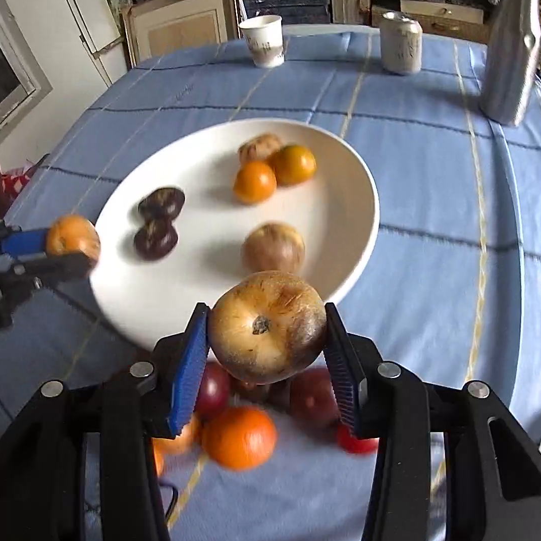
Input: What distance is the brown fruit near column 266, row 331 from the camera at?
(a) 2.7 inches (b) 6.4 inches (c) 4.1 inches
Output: (c) 4.1 inches
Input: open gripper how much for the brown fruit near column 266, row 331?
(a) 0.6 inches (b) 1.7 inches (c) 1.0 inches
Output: (b) 1.7 inches
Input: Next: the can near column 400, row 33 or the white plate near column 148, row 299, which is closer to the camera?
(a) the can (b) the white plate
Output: (b) the white plate
